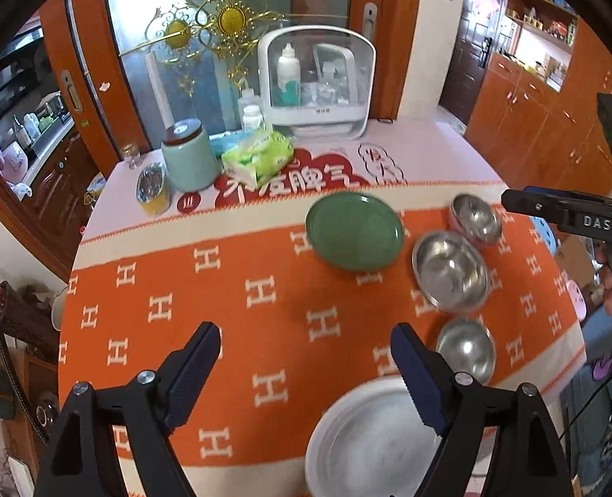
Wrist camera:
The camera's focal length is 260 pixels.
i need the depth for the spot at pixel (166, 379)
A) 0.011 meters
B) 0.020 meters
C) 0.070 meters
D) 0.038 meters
C)

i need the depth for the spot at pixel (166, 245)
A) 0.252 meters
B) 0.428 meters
B)

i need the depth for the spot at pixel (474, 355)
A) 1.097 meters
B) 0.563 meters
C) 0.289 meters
C)

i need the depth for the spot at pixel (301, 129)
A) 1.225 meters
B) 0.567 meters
B)

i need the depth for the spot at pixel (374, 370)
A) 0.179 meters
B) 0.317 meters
B)

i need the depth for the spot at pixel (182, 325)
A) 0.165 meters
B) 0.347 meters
B)

